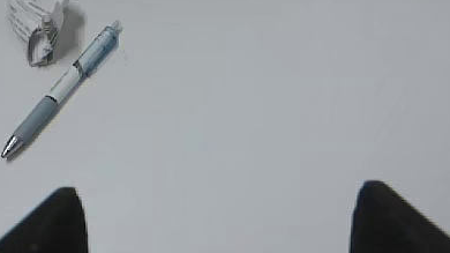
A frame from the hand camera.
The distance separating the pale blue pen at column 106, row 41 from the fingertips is 0.35 m.
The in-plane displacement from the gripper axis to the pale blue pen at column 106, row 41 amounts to 0.09 m left and 0.06 m down.
